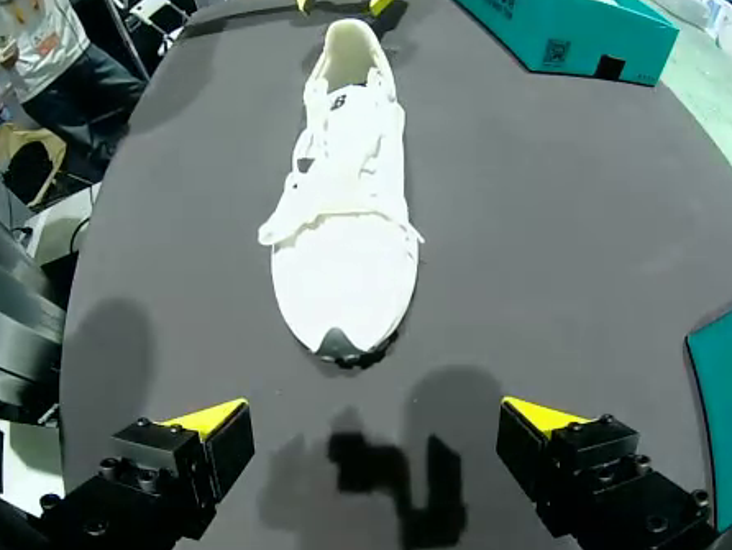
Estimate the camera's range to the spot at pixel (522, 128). 0.341 meters or so.
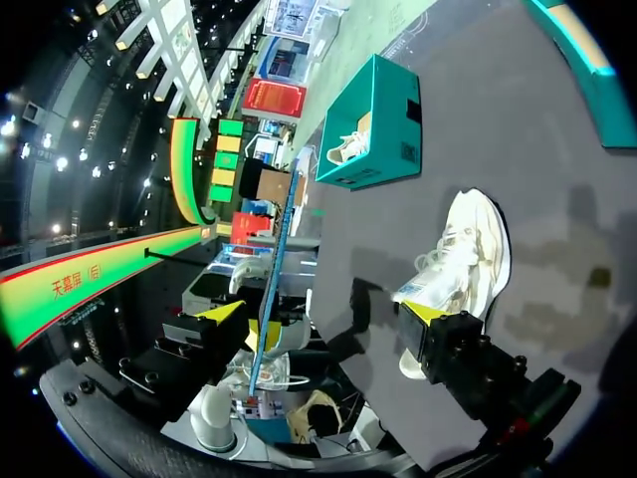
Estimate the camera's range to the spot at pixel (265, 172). 4.376 meters or so.
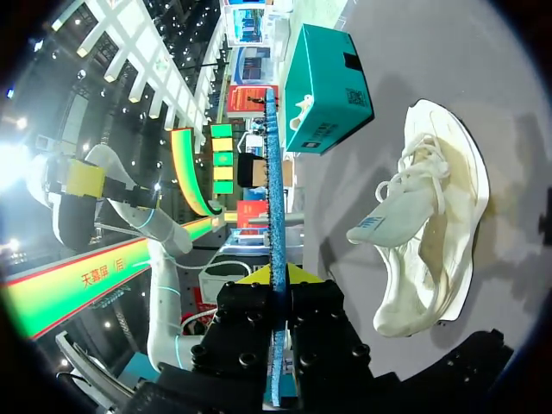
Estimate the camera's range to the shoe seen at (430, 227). 0.114 meters or so.
